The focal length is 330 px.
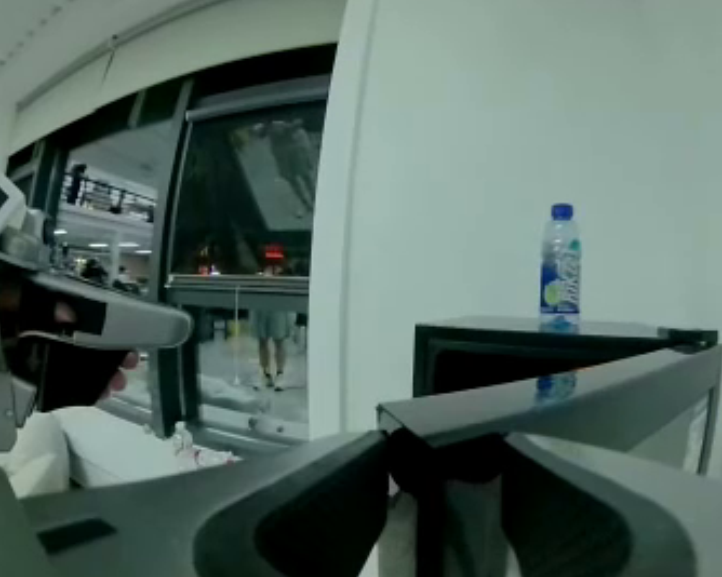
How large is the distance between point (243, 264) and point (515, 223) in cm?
107.3

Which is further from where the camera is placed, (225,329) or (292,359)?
(225,329)

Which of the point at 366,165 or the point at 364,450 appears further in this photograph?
the point at 366,165

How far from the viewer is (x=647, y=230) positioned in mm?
604

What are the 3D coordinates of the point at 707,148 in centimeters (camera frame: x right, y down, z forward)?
(81.7, -35.3, 46.6)

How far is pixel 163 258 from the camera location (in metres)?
1.448

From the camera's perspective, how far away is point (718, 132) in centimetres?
42.5

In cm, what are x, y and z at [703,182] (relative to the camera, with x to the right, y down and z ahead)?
(82.1, -26.7, 49.6)

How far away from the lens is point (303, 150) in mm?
1278

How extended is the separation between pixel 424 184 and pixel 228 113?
110.4cm

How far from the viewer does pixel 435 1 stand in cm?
83.2

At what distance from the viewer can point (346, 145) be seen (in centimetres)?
88.7

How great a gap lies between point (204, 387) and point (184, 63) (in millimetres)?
1581

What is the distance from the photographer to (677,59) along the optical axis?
0.510 metres

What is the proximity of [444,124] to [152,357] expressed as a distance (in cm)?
151.3

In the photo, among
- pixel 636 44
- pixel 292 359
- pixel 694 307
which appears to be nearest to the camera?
pixel 694 307

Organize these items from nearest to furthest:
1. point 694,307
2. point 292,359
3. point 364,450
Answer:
point 364,450 → point 694,307 → point 292,359

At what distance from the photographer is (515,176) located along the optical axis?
73.3cm

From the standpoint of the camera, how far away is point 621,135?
0.628 metres

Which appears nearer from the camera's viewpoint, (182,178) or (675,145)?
(675,145)

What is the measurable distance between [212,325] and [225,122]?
2.991 ft

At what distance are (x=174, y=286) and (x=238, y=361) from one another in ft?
1.425

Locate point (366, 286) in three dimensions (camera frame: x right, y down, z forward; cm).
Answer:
(1.3, -0.6, 86.5)
